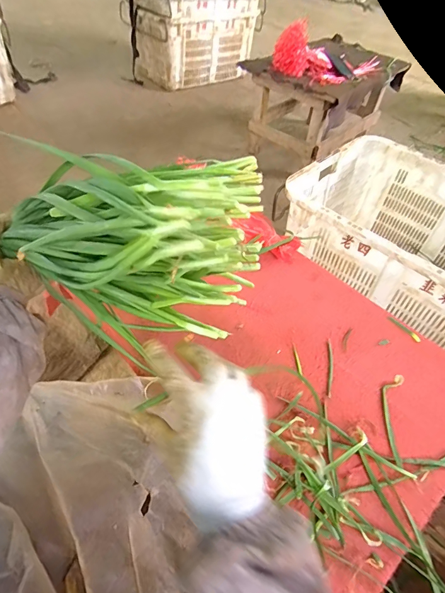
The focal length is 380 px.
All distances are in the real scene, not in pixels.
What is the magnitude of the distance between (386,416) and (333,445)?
104 mm

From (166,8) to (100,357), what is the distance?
205.9cm

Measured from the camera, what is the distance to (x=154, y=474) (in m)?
0.386

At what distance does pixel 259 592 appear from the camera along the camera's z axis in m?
0.231

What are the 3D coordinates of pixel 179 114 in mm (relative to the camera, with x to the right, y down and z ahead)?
(-265, -1119, 2337)

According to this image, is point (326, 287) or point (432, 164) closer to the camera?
point (326, 287)

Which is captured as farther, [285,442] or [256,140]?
[256,140]

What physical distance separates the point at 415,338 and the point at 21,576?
66.0 cm

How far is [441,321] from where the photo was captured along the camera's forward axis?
0.863 meters

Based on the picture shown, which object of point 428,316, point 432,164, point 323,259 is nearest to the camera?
point 428,316

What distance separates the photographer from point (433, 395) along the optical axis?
61.2 centimetres

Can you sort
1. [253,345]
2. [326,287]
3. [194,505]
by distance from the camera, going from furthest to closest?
[326,287], [253,345], [194,505]

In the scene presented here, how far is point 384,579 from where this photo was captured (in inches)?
17.16

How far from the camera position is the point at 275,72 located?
1561 millimetres

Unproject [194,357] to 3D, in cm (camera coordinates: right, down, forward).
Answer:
(-2.4, 5.2, 32.2)

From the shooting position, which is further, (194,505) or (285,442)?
(285,442)

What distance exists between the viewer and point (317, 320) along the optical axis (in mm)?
702

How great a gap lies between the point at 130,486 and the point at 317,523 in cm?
24.9

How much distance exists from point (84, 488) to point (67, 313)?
28.67 inches

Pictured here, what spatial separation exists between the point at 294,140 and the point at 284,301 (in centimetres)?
122.3

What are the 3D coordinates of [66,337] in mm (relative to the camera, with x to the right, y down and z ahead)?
(-414, 110, 1012)

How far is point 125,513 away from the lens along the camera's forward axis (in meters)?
0.348

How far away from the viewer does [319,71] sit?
1.539m
